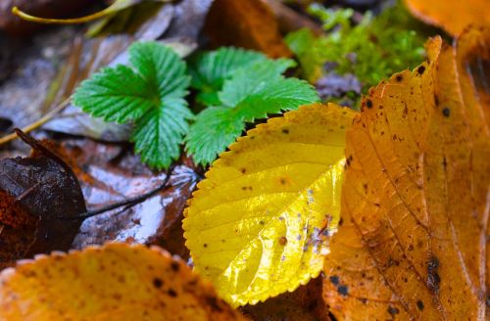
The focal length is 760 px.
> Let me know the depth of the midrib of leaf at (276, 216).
18.2 centimeters
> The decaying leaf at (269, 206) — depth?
18.3 centimeters
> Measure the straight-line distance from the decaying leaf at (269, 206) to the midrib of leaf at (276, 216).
0.3 centimeters
